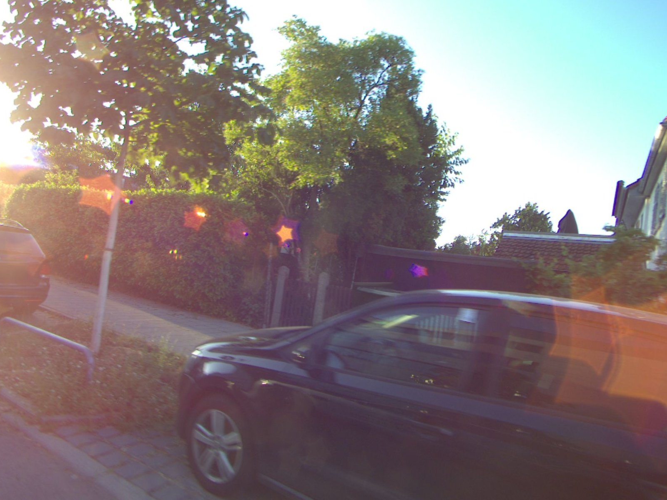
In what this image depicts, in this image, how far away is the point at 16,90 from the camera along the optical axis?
14.1 ft

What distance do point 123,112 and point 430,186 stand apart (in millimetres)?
9385

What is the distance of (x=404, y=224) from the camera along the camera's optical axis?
11.7m

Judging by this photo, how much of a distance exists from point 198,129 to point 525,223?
116 ft

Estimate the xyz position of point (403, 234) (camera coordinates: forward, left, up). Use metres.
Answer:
(13.59, -2.31, 0.49)

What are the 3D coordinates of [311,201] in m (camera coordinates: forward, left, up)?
(9.45, 0.51, 1.07)

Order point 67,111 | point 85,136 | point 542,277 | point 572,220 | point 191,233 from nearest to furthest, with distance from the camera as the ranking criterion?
point 67,111, point 85,136, point 542,277, point 191,233, point 572,220

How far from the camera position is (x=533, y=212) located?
119 feet

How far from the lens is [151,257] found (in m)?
9.50

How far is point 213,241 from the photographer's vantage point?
331 inches

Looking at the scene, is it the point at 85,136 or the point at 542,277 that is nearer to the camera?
the point at 85,136

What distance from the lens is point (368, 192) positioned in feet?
29.3

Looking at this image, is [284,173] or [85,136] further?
[284,173]

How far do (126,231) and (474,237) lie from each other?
154 feet

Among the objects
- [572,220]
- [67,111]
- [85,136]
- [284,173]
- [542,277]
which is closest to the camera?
[67,111]

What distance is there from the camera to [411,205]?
11564 millimetres

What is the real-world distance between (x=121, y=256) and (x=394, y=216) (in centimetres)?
679

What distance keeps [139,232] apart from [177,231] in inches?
60.4

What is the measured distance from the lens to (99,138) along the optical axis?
507 centimetres

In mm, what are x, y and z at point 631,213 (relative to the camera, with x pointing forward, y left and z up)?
(16976, -12218, 1416)

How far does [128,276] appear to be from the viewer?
10067 millimetres

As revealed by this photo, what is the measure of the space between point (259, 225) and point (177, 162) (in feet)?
17.6
